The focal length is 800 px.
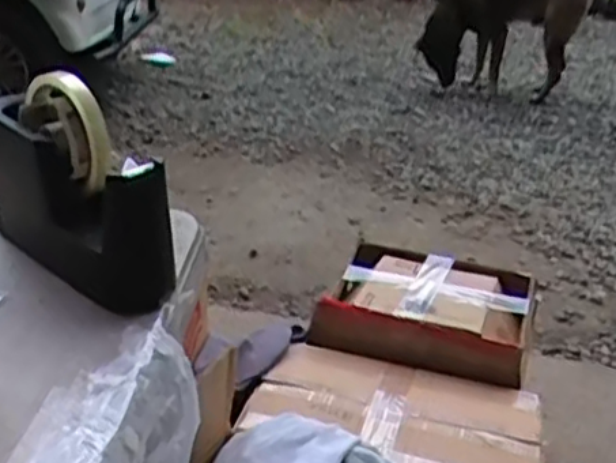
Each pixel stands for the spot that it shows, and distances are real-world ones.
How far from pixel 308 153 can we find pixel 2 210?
2.162 meters

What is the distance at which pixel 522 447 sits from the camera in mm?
1106

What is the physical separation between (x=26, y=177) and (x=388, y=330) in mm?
794

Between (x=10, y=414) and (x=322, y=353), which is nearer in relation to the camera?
(x=10, y=414)

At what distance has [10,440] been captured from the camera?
1.473 ft

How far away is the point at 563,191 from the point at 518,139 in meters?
0.446

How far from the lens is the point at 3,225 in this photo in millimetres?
641

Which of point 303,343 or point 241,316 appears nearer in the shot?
point 303,343

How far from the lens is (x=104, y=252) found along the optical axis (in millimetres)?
542

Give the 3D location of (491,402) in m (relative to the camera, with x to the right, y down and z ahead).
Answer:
(0.280, 0.261, 1.220)

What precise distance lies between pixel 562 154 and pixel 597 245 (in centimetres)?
67.2

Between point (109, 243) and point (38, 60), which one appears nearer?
point (109, 243)

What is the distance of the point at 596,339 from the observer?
6.197ft

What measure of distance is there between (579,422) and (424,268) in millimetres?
471

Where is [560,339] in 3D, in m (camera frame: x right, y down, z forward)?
(0.597, 0.255, 1.883)

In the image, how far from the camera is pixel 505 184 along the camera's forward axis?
8.407 feet

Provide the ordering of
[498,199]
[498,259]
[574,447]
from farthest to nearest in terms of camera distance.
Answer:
[498,199] → [498,259] → [574,447]

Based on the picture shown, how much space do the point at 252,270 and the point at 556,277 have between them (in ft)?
2.632

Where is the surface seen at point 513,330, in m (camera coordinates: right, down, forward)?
(0.341, 0.164, 1.324)

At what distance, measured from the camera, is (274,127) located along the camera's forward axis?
9.693 ft

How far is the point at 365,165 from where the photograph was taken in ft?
8.952

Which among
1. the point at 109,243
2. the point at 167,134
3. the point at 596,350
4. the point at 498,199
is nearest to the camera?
the point at 109,243

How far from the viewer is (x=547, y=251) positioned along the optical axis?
2.228m
